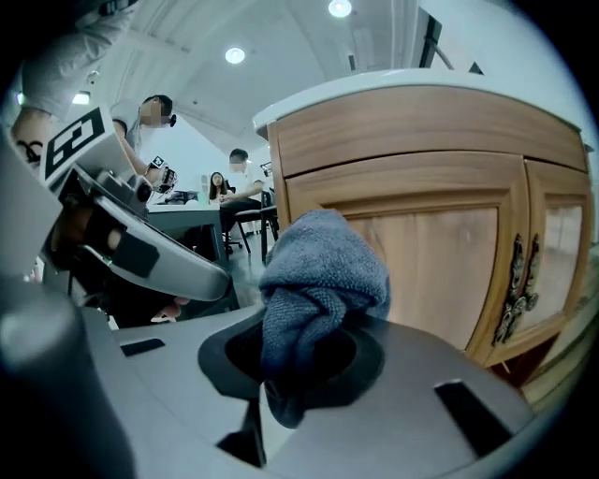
distance camera the spot at (242, 211)
A: 1.189 m B: 2.256 m
A

What distance separates the spot at (285, 116) from the spot at (180, 263)?
A: 0.290 m B: 0.170 m C: 0.495 m D: 0.845 m
B

I'd like to know the distance between the spot at (253, 172) and the spot at (425, 173).
A: 2.548 m B: 6.757 m C: 4.149 m D: 1.564 m
D

What is the distance between the spot at (378, 240) and the spot at (186, 171), measured point to point?
A: 2.399 m B: 0.683 m C: 1.280 m D: 4.497 m
D

the depth at the spot at (425, 173)?
A: 0.061 m B: 0.089 m
B

What is the range offset of the spot at (378, 240) behind the spot at (180, 263)?
A: 0.112 m B: 0.053 m
B

